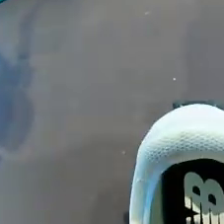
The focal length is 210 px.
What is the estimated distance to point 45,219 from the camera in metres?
0.20

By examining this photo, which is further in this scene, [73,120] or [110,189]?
[73,120]

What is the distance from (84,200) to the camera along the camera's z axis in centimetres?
18.5

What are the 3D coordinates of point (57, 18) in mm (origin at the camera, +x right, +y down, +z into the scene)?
(-84, -122, 254)

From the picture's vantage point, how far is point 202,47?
18.1 centimetres

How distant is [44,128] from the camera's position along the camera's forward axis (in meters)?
0.22

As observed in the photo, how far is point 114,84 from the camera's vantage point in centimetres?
19.9

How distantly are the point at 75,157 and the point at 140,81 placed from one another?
0.303 ft

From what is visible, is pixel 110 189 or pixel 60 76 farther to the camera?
pixel 60 76

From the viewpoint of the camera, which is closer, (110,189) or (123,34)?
(110,189)

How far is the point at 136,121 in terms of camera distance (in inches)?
7.22

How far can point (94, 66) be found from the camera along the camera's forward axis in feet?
0.70

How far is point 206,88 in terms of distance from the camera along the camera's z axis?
0.559 ft

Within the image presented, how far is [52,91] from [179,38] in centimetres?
14.0

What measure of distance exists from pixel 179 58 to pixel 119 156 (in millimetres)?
105

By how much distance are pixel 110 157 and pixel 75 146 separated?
3.8cm

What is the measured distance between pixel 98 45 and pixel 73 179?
0.13 meters

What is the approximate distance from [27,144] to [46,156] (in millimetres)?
33

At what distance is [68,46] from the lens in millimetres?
232

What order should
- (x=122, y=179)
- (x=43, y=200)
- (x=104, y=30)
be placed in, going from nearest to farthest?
(x=122, y=179)
(x=43, y=200)
(x=104, y=30)

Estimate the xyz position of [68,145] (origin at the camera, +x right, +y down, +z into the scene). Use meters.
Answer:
(-0.044, 0.030, 0.201)

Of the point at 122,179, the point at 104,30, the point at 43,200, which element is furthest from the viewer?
the point at 104,30

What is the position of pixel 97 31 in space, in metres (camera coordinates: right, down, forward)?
(-0.024, -0.088, 0.224)
